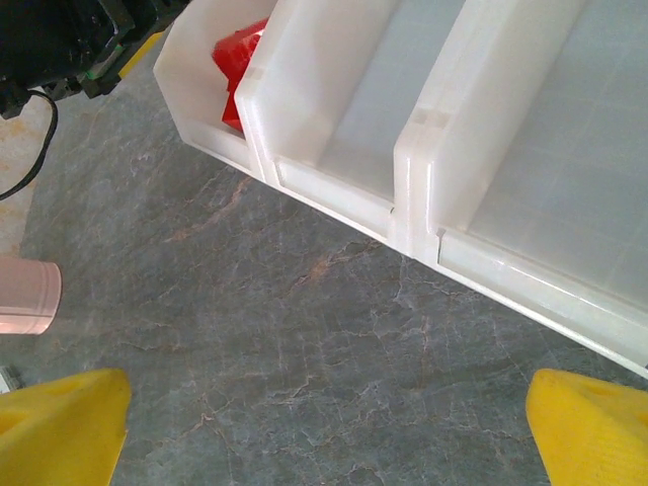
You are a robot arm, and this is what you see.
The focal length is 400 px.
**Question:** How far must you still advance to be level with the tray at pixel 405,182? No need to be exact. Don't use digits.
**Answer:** ten centimetres

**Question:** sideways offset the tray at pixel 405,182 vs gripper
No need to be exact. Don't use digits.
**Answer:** three centimetres to the right

